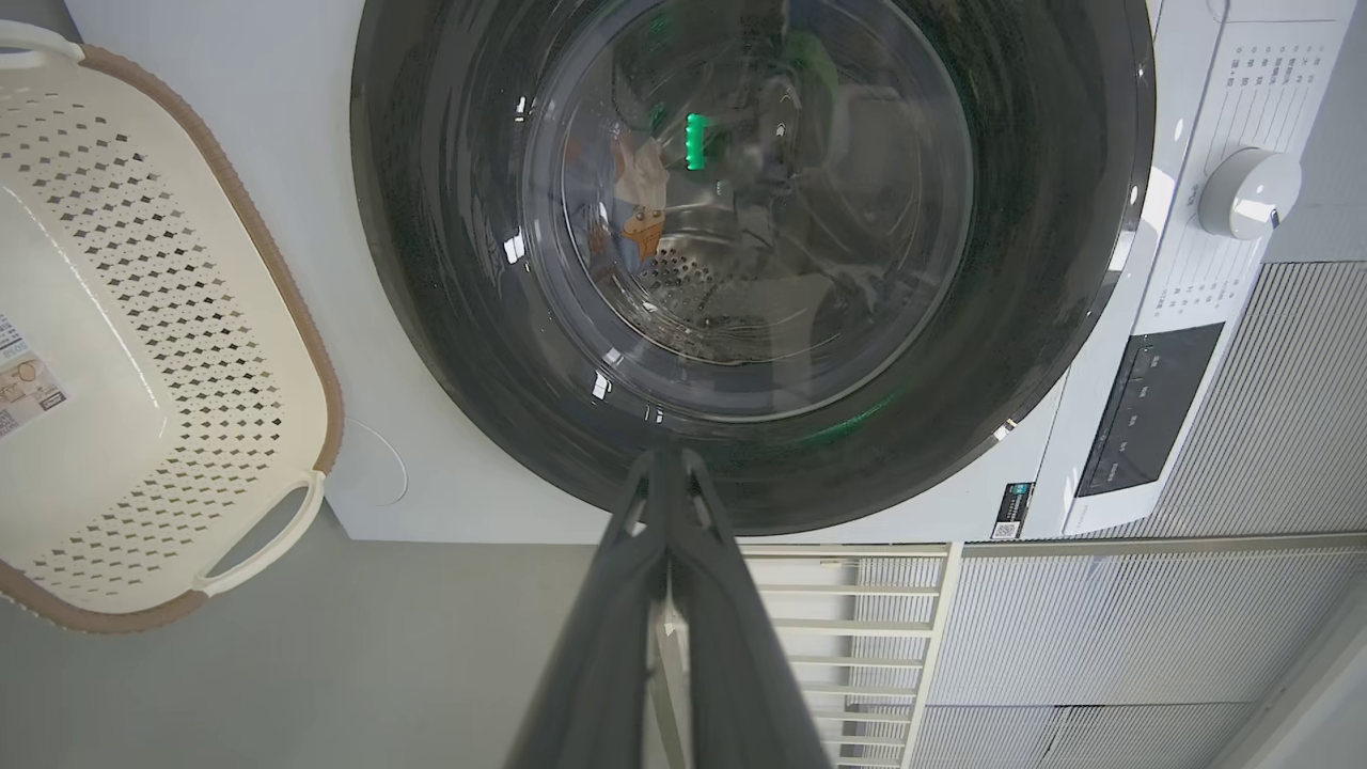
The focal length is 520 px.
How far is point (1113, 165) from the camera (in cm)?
25.9
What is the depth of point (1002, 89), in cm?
27.1
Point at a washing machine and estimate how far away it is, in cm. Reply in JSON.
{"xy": [450, 503], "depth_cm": 49.0}
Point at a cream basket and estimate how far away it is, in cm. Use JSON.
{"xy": [140, 331], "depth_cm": 36.6}
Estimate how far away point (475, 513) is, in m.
0.490
